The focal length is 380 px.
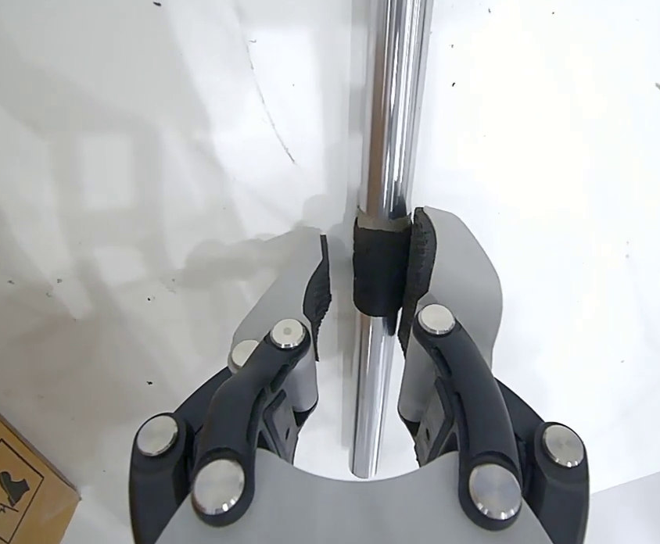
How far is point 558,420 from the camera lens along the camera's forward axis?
19.2cm

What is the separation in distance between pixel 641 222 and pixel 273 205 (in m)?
0.137

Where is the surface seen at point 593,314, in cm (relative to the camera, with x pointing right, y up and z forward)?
(11.2, -2.0, 15.1)

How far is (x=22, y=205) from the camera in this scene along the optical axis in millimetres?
128

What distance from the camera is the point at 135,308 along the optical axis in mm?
151

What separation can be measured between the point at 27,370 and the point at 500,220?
0.650ft

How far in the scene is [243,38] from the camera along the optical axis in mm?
98

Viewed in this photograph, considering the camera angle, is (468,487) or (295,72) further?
(295,72)

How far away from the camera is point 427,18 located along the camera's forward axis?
82 mm

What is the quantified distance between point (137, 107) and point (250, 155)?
0.110 feet

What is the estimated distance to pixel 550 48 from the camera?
9.4 centimetres

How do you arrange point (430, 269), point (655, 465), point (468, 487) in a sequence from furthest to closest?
point (655, 465), point (430, 269), point (468, 487)

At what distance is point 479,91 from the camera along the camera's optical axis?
0.335 ft

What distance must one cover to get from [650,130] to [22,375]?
0.261m

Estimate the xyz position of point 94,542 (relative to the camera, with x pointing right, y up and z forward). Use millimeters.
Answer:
(-142, -162, 247)

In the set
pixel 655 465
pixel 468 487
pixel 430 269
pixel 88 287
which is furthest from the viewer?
pixel 655 465

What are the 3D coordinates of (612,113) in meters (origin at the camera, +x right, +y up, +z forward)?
(0.089, 0.050, 0.103)

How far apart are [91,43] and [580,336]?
207 millimetres

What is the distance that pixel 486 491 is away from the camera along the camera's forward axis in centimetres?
6.3

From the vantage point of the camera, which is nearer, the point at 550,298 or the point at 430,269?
the point at 430,269

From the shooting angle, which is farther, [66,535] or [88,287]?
[66,535]

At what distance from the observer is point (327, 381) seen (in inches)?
6.79

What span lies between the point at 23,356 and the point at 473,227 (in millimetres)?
184
